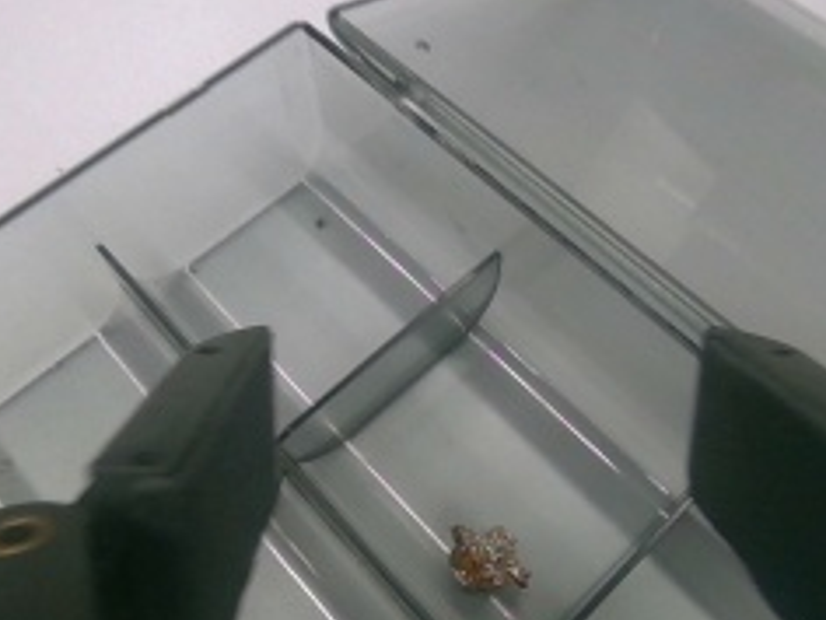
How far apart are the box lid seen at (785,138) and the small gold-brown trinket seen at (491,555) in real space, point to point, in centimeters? Straight line: 13.4 cm.
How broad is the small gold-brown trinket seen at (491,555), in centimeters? Somewhere near 1.4 cm.
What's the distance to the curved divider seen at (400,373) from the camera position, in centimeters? That's 16.1 cm.
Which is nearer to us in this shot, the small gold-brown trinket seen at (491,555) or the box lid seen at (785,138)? The small gold-brown trinket.
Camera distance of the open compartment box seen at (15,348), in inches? Its depth is about 6.5 in.
